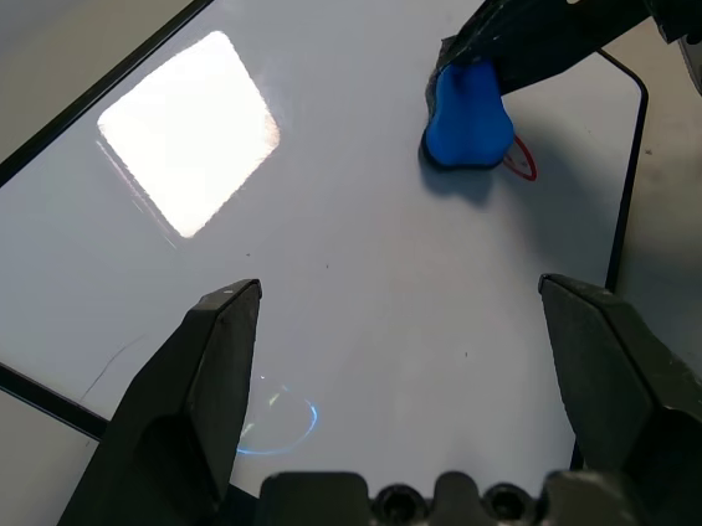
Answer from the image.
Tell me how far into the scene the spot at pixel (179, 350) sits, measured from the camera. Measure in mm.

88 mm.

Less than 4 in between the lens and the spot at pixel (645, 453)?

Yes.

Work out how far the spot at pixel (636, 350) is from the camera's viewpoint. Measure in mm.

83 mm.

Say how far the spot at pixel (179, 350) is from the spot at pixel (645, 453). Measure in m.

0.081 m.

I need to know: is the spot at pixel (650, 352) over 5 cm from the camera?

Yes.

